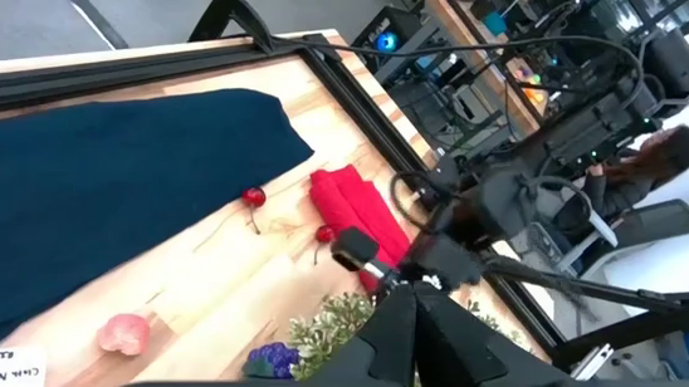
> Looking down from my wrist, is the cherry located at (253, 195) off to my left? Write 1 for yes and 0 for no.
1
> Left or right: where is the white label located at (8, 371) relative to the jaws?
Relative to my fingers, the white label located at (8, 371) is on my left.
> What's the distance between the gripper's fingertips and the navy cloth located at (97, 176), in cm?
The gap between the jaw tips and the navy cloth located at (97, 176) is about 34.1 cm.
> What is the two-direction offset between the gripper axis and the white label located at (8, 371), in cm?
Aligning the claw with the white label located at (8, 371) in the tool frame takes 23.3 cm left and 10.9 cm down.
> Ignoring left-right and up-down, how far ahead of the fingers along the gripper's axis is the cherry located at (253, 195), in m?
The axial distance from the jaws to the cherry located at (253, 195) is 0.332 m.
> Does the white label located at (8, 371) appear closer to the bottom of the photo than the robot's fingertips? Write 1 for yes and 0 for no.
1.
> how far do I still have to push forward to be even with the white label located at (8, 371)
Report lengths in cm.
Along where the gripper points, the separation between its tips and the white label located at (8, 371) is 10.4 cm.
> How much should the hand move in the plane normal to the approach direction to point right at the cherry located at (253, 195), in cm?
To center the cherry located at (253, 195) on the tool axis, the gripper moves 14.2 cm left and 6.0 cm down.
